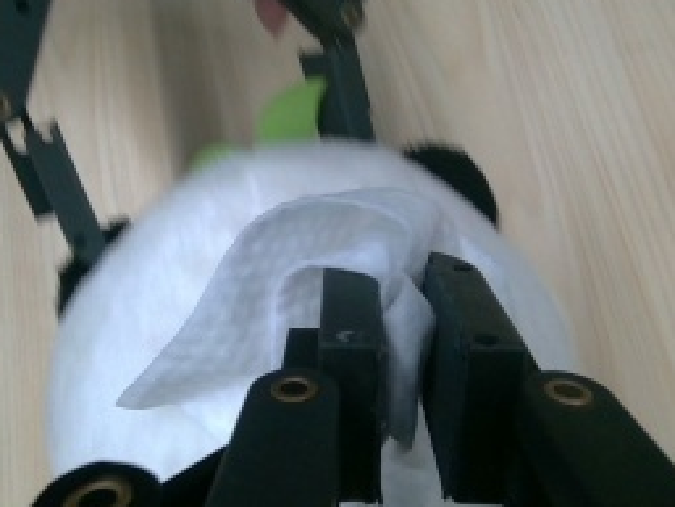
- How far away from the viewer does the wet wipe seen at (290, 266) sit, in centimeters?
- 11.4 cm
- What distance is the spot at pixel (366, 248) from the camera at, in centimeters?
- 11.1 cm
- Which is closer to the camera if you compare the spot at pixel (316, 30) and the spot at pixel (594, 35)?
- The spot at pixel (316, 30)
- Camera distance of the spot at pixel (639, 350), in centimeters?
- 22.6 cm
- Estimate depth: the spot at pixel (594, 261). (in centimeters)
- 23.6 cm
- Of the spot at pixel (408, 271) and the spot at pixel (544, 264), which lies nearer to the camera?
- The spot at pixel (408, 271)
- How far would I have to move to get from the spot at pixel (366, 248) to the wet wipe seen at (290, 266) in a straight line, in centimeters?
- 1.6 cm
